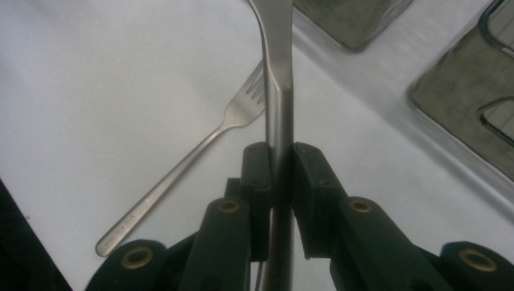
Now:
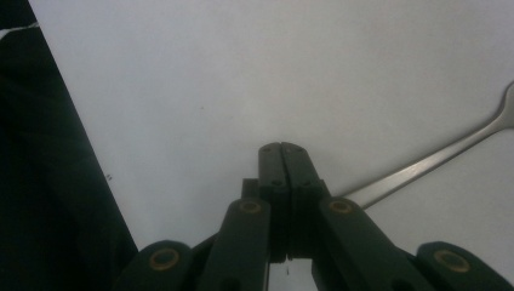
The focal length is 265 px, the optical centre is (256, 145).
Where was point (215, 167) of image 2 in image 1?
[89, 192]
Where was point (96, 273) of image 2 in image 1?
out of view
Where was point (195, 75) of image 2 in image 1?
[70, 144]
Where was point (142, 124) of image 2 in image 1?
[44, 179]
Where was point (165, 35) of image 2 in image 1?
[51, 127]
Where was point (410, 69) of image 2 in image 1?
[179, 109]
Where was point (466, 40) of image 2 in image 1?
[202, 88]
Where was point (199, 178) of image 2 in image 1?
[81, 201]
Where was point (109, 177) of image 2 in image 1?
[28, 217]
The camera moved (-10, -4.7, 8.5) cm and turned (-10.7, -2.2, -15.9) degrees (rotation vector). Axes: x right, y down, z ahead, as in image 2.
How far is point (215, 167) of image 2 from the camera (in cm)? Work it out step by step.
Same point in image 1: (89, 192)
Lens distortion: small
Without the rotation = (89, 192) rotated by (10.7, 2.2, 15.9) degrees = (103, 97)
Disparity in x = 103 - 215 = -112 px
Pixels from centre = 103 - 256 = -153 px
Depth = (focal length * move right - pixels from centre * move ahead) / disparity = (265 * (-10) - (-153) * 8.5) / (-112) = (-2650 - (-1300.5)) / (-112) = -1349.5 / (-112) = 12.0 cm
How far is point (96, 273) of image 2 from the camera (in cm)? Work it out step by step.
Same point in image 1: out of view, so can't triangulate
Depth ~ 17.5 cm
